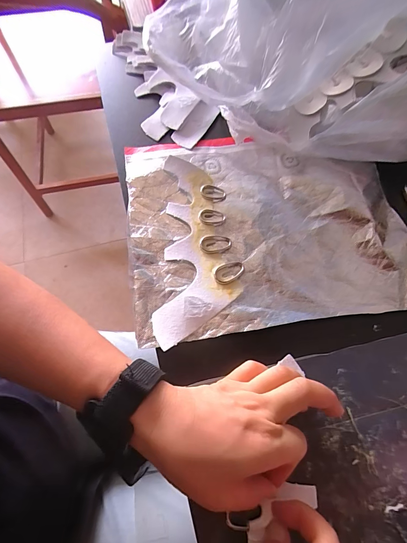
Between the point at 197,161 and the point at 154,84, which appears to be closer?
the point at 197,161

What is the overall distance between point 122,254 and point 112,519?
907mm

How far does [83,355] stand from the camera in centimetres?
19.7

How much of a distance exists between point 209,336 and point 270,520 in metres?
0.138

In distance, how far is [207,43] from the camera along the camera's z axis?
1.214 ft

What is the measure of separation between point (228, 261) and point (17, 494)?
27.7 cm

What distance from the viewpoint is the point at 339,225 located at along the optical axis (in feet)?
1.066

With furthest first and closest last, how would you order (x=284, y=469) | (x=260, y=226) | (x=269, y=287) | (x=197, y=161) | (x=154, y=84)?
(x=154, y=84) > (x=197, y=161) > (x=260, y=226) > (x=269, y=287) > (x=284, y=469)

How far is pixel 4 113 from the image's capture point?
2.754 feet

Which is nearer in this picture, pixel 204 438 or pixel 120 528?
pixel 204 438

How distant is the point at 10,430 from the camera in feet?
0.909

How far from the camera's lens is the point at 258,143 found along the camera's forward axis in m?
0.366

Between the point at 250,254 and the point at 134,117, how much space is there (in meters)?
0.256

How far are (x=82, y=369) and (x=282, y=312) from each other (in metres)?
0.178

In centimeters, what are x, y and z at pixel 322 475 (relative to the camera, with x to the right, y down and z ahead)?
(9.0, 15.5, 22.5)

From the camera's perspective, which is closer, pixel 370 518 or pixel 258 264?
pixel 370 518

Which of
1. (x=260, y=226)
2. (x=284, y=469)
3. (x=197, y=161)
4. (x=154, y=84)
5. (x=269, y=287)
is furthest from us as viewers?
(x=154, y=84)

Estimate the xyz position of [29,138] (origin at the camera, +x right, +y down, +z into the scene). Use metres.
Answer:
(-0.767, -0.587, 1.305)

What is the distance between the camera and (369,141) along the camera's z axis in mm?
307

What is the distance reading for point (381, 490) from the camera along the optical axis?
0.221 metres

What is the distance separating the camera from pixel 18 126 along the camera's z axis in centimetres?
130.8

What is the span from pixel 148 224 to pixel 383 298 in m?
0.251

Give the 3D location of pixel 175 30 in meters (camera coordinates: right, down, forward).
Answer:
(-0.037, -0.313, 0.383)
